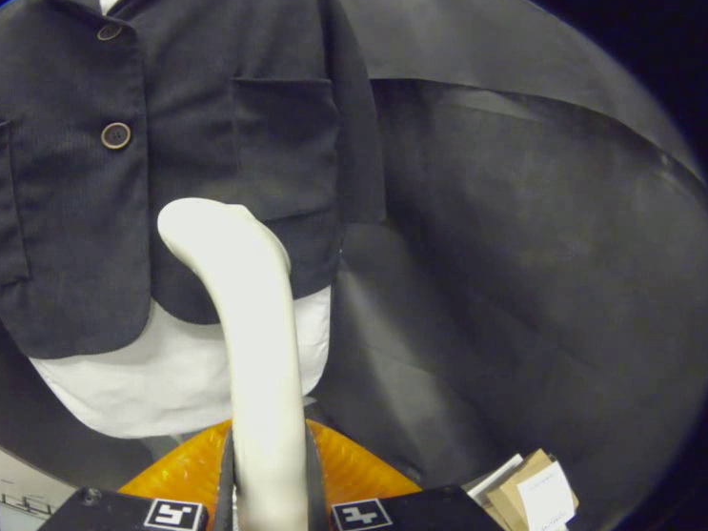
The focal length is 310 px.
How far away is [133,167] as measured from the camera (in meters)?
0.163

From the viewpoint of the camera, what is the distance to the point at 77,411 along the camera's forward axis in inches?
7.63

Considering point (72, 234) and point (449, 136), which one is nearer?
point (72, 234)

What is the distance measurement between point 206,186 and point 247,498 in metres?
0.228

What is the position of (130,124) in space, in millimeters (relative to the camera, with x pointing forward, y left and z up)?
(147, 141, 120)

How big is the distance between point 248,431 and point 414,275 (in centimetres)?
58.1

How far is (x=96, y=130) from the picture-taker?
0.133m

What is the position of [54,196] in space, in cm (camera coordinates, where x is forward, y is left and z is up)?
(13.0, 19.8, 6.7)

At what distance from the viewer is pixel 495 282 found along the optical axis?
0.493 m

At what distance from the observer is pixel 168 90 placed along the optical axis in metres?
0.156

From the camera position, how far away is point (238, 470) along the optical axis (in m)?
0.084

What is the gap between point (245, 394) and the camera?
10.6cm

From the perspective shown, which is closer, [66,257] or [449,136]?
[66,257]

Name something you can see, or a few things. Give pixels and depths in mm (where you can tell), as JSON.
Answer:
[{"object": "white shirt", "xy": [163, 371], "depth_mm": 246}, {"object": "garment steamer", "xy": [244, 352]}, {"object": "dark jacket", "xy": [134, 171], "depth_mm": 165}, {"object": "dark cloth wall", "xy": [515, 237], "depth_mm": 434}]

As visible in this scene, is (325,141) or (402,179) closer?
(325,141)

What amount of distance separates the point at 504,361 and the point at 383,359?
1.258 feet

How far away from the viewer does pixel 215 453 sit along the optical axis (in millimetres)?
88

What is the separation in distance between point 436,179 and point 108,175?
0.481 m
